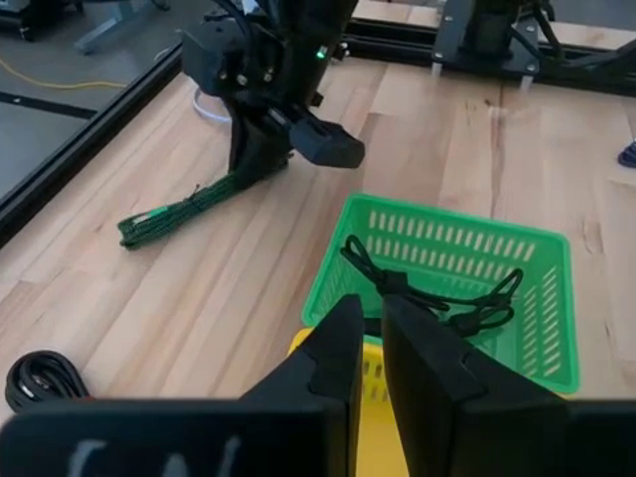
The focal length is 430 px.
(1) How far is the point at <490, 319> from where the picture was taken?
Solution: Approximately 29.8 cm.
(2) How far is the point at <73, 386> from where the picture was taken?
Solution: Approximately 27.1 cm.
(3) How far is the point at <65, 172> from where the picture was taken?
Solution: Approximately 41.2 cm.
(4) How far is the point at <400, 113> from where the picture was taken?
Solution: Approximately 47.2 cm.
